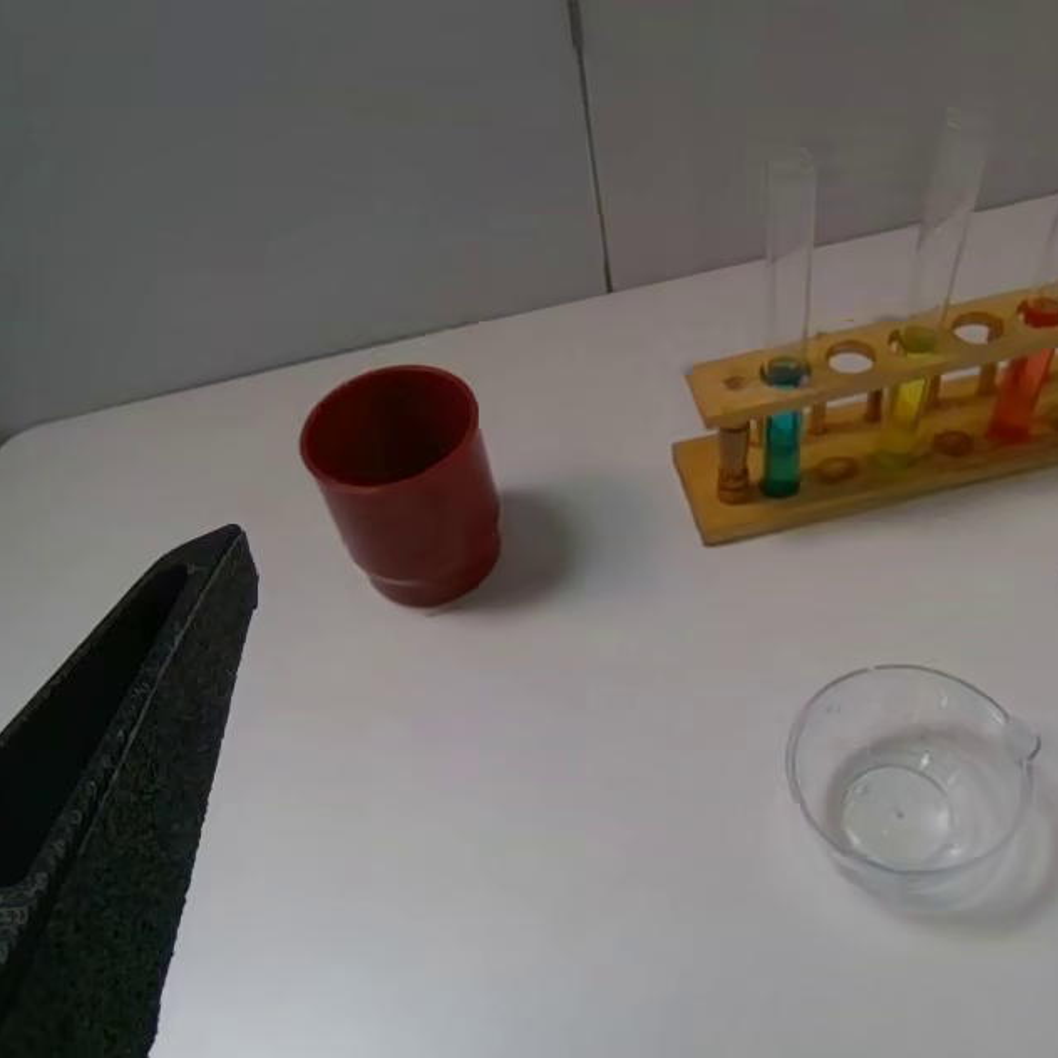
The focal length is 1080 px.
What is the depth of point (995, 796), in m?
0.420
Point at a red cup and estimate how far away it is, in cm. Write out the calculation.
Position in the image: (410, 529)
Edges: (362, 375), (469, 590)
Span in the image = sqrt((469 - 362)^2 + (590 - 375)^2) = 240 px
Actual span ≈ 11.2 cm
Distance = focal length * actual span / span in the image = 1080 * 11.2 / 240 = 50.4 cm
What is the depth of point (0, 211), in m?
0.555
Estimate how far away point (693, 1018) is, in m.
0.392
